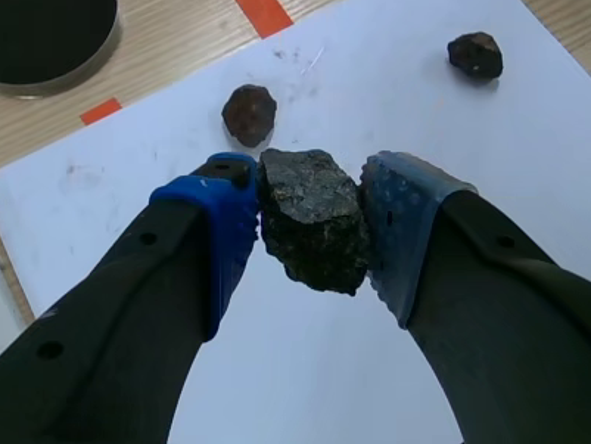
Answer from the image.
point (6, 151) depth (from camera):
26.8 centimetres
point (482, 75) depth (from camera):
29.2 centimetres
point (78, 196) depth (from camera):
26.4 centimetres
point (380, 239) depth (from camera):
12.8 centimetres
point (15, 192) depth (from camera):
26.2 centimetres
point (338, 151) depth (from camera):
28.1 centimetres
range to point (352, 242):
12.6 centimetres
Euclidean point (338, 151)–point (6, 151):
16.0 centimetres
